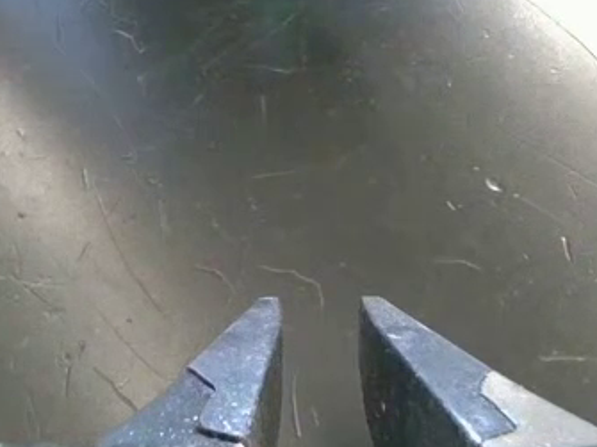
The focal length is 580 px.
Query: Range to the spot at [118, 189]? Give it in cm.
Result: 23.1 centimetres
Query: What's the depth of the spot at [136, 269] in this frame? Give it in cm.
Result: 21.6 centimetres
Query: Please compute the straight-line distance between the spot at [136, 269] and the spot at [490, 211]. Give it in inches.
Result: 5.3 inches
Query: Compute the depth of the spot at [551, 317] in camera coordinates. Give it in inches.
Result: 7.7 inches
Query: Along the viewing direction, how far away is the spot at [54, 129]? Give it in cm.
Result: 24.6 centimetres
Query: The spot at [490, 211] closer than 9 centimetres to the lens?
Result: No
